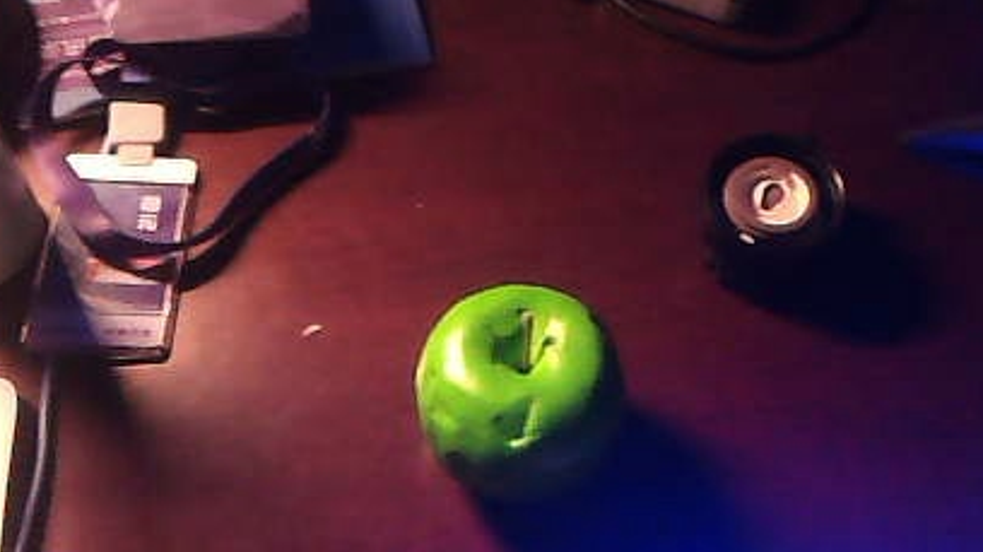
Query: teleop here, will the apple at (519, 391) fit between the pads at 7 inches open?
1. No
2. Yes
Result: 2.
